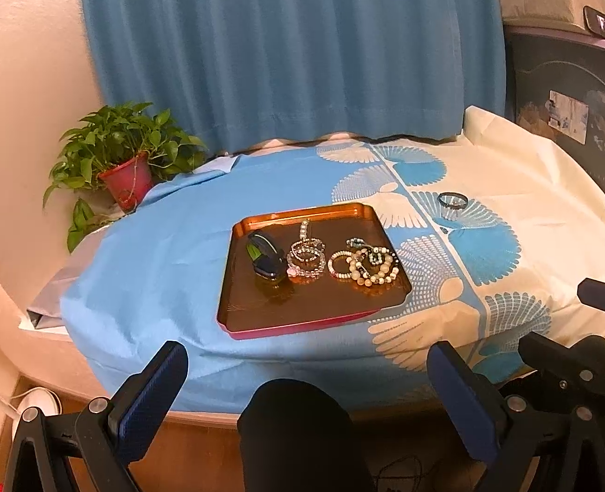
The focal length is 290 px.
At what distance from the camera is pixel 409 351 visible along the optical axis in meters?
0.316

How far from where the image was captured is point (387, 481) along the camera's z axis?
1.683 ft

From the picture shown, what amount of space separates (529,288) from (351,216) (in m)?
0.318

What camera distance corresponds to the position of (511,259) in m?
0.354

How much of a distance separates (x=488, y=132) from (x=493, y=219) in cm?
42.2

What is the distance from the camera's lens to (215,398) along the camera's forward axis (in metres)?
0.371

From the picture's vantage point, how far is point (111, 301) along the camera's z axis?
0.376m

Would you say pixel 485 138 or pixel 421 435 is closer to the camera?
pixel 421 435

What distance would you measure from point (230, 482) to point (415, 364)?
66.5cm

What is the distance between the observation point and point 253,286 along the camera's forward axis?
39.7 centimetres

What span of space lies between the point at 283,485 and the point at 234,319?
8.44 inches

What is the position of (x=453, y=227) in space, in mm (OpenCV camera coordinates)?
(253, -33, 434)

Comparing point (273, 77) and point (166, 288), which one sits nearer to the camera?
point (166, 288)

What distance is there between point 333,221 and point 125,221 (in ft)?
1.462

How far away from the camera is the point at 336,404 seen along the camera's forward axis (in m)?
0.303

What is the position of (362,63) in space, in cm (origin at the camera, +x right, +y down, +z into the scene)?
(15.6, -48.6, 63.6)

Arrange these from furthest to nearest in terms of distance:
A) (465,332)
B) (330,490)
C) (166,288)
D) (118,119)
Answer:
1. (118,119)
2. (166,288)
3. (465,332)
4. (330,490)

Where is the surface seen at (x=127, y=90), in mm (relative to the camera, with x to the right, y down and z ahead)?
(-535, -483, 662)

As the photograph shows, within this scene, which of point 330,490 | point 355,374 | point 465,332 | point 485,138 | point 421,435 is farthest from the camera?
point 485,138

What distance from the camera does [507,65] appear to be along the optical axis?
59.5 centimetres

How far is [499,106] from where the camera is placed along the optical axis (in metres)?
0.641

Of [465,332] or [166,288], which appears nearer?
[465,332]

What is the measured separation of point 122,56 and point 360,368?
3.231ft
